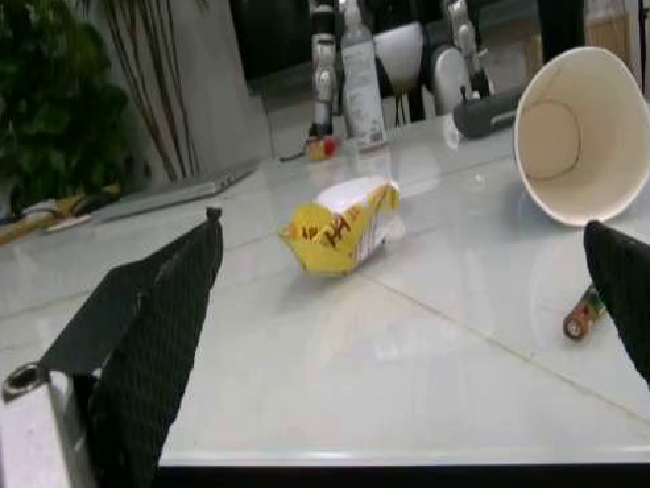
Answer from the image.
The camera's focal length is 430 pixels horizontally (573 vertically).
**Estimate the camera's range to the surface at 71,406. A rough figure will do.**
It's 7 centimeters away.

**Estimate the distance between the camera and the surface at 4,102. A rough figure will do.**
259 centimeters.

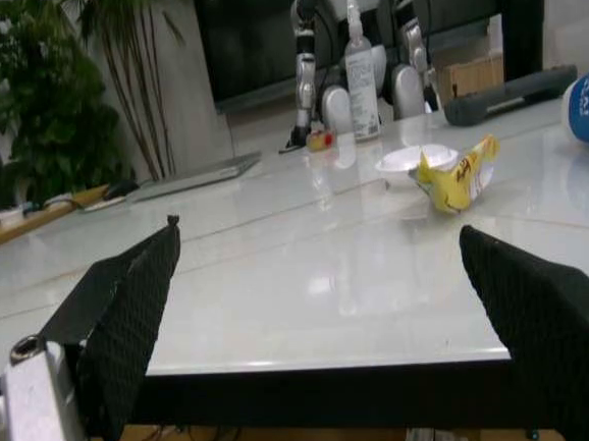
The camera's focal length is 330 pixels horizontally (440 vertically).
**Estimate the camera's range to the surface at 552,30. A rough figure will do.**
It's 161 centimeters away.

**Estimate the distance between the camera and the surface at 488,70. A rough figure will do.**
195 centimeters.

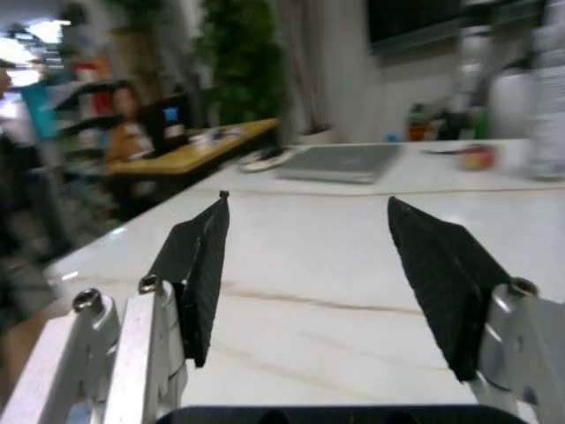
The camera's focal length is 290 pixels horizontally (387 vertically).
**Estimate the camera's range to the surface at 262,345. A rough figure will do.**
It's 35 centimeters away.

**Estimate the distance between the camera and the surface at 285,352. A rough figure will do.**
33 centimeters.

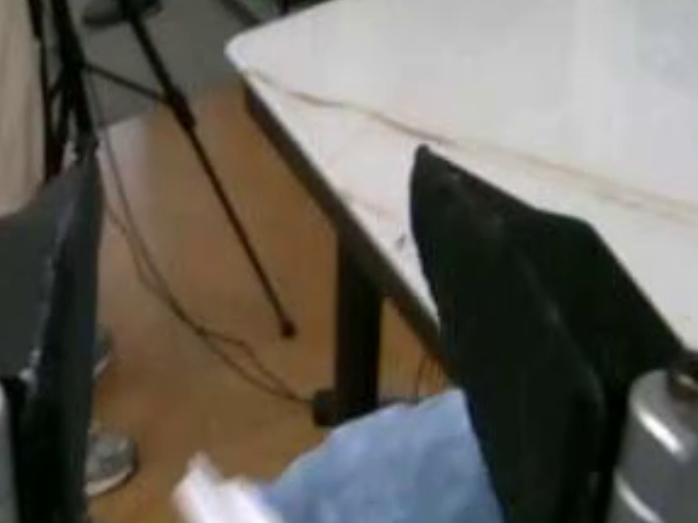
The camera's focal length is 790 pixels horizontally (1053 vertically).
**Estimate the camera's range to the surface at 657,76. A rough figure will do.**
It's 55 centimeters away.

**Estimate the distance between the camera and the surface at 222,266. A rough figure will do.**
205 centimeters.

